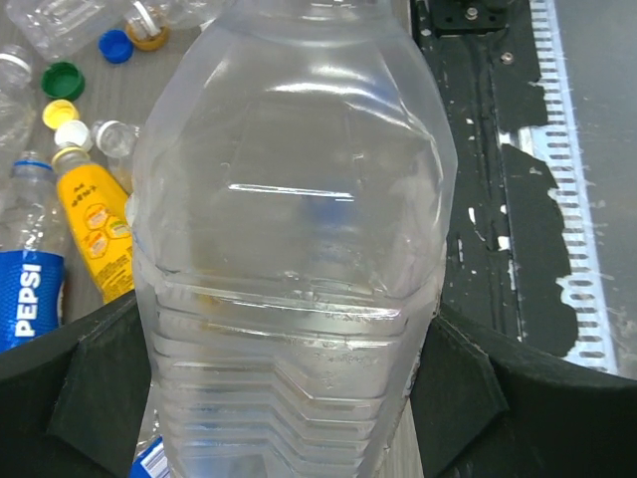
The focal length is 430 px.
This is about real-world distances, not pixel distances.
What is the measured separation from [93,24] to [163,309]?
407 millimetres

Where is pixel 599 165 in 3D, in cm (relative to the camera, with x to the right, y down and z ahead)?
(24.0, -6.3, 38.7)

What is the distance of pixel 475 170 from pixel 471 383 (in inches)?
12.78

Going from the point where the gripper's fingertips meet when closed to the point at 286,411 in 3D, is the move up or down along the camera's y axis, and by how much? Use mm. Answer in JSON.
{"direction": "down", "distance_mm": 26}

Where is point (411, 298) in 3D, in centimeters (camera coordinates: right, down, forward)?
(2.1, 1.3, 9.8)

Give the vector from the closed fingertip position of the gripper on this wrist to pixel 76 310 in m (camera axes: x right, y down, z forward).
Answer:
(-0.189, 0.041, 0.197)

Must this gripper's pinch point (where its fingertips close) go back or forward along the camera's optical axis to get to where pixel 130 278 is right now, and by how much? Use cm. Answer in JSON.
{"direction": "forward", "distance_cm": 13.5}

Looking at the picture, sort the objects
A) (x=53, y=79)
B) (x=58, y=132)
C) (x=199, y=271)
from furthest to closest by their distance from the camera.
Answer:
(x=53, y=79), (x=58, y=132), (x=199, y=271)

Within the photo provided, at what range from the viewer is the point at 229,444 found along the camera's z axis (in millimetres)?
120

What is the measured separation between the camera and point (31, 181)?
1.101 ft

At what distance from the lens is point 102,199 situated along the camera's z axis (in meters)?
0.32

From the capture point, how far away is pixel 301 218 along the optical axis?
0.291 feet

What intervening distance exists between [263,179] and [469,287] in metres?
0.31

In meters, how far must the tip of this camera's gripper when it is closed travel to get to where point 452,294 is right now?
0.24

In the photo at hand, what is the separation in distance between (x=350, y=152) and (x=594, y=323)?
1.137 ft

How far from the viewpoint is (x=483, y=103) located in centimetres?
40.3

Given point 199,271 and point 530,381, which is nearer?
point 530,381

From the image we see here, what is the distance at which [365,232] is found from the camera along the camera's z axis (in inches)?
3.57

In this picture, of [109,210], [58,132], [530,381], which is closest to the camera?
[530,381]

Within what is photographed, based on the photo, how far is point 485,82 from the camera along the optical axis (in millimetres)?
408

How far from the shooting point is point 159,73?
409 mm

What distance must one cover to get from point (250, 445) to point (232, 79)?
9.7 cm

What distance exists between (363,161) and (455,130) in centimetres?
33.9

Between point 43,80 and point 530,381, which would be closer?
point 530,381

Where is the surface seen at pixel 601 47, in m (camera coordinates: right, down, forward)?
(0.262, -0.178, 0.419)

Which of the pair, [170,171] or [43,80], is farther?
[43,80]

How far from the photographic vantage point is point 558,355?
0.34 metres
